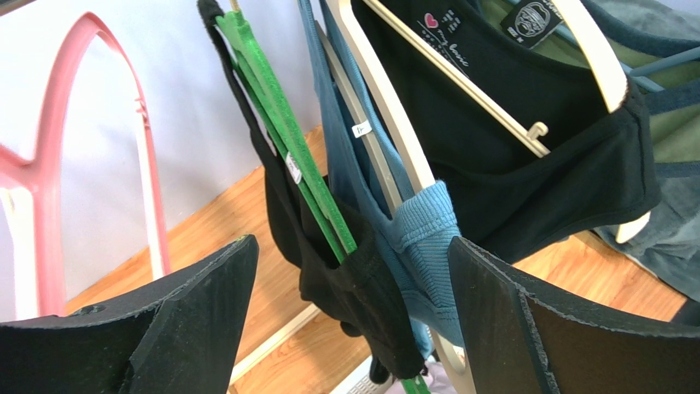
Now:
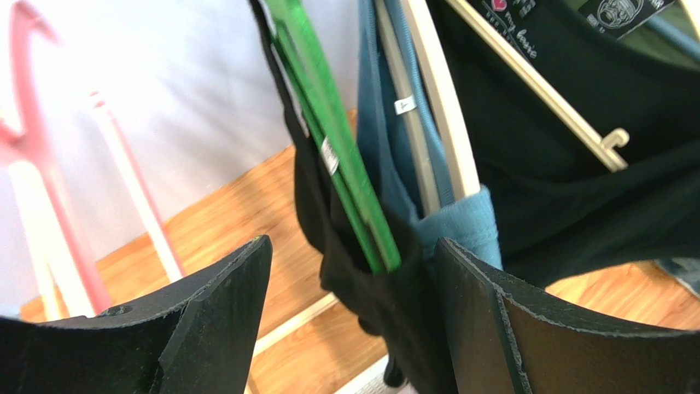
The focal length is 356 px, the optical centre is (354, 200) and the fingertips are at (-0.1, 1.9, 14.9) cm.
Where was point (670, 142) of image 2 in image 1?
[577, 129]
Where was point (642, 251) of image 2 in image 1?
[572, 225]
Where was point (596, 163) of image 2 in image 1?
[528, 153]
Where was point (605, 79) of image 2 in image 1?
[522, 81]
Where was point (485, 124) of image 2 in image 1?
[434, 129]
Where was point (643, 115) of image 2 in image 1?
[555, 109]
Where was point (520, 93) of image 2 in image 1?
[458, 98]
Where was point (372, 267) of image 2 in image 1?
[339, 260]
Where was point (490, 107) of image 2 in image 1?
[436, 113]
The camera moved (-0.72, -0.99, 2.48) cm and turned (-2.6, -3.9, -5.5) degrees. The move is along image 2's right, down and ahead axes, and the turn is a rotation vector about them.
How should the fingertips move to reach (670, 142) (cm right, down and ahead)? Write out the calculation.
Same point in image 1: (577, 129)
Lens distortion: small
Corrected for the turn = (577, 129) rotated by (2.6, 3.9, 5.5) degrees = (622, 132)
Parallax in x = 622 - 670 = -48 px
Pixels from centre = 622 - 354 = 268 px
Depth = (focal length · move right - pixels from centre · move ahead) / parallax = (356 · (-0.72) - 268 · 2.48) / (-48) = (-256.32 - 664.64) / (-48) = -920.96 / (-48) = 19.2 cm
Right of the camera ≈ 17.2 cm
Down from the camera ≈ -3.2 cm
Offset = (right, down, depth) - fingertips = (17.2, -3.2, 19.2) - (-0.1, 1.9, 14.9) = (17.3, -5.1, 4.3) cm
Is that point where the fingertips would close? no
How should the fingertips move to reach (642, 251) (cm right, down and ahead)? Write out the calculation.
Same point in image 1: (572, 225)
Lens distortion: small
Corrected for the turn = (572, 225) rotated by (2.6, 3.9, 5.5) degrees = (603, 232)
Parallax in x = 603 - 642 = -39 px
Pixels from centre = 603 - 354 = 249 px
Depth = (focal length · move right - pixels from centre · move ahead) / parallax = (356 · (-0.72) - 249 · 2.48) / (-39) = (-256.32 - 617.52) / (-39) = -873.84 / (-39) = 22.4 cm
Right of the camera ≈ 18.3 cm
Down from the camera ≈ 3.3 cm
Offset = (right, down, depth) - fingertips = (18.3, 3.3, 22.4) - (-0.1, 1.9, 14.9) = (18.4, 1.4, 7.5) cm
Is that point where the fingertips would close? no
